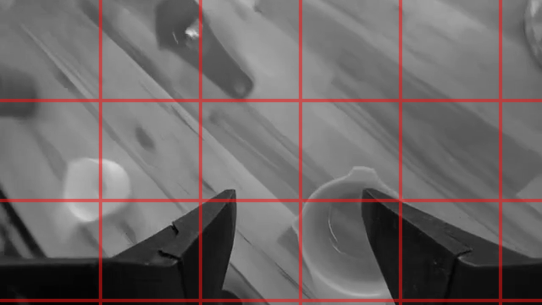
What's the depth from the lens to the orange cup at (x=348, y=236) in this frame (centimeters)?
25.0 cm.
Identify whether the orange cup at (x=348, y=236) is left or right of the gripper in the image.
Right.
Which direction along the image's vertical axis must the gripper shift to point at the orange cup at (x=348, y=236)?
Down.
